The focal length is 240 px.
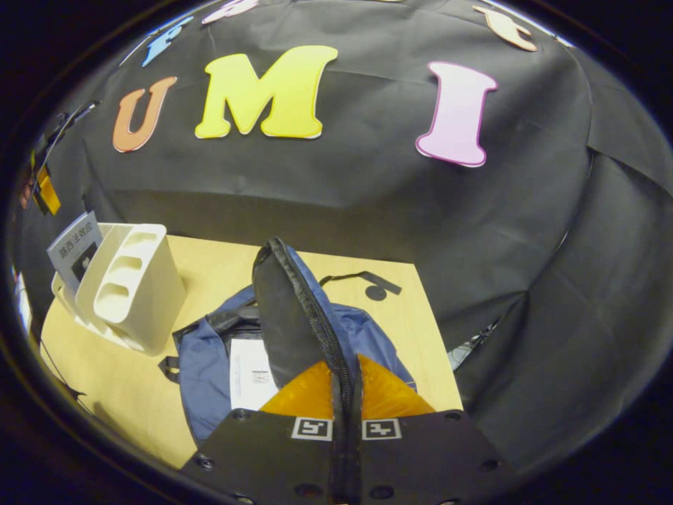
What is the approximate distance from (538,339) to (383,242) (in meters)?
0.625

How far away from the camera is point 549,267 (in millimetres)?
511

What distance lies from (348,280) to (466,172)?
1.434 feet

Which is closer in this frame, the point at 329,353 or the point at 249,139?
the point at 329,353

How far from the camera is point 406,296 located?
599 mm

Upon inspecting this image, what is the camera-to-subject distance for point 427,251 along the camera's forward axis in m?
0.657

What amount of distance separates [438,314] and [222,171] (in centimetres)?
90.3

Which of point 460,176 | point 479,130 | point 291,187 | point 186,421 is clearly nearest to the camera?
point 186,421

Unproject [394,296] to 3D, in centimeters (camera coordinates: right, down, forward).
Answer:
(15.2, 12.6, 59.6)

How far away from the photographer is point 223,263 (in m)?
0.633

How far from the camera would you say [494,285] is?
0.646m

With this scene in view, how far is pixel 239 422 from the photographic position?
0.057 metres

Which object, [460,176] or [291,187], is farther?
[291,187]

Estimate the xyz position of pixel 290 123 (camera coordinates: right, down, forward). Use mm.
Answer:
(-111, -351, 480)

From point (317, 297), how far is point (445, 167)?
1.629 ft

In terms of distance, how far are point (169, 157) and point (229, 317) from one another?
0.584 metres

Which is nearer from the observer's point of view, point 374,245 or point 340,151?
point 340,151

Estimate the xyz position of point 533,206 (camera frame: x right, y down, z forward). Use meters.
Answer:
(0.521, -0.157, 0.461)

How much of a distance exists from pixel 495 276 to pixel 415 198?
392 mm

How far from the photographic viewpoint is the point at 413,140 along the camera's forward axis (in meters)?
0.453

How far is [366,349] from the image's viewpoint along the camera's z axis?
37.6cm

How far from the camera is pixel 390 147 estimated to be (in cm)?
47.6

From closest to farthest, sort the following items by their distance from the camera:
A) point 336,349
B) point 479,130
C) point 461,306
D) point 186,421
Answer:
point 336,349, point 186,421, point 479,130, point 461,306
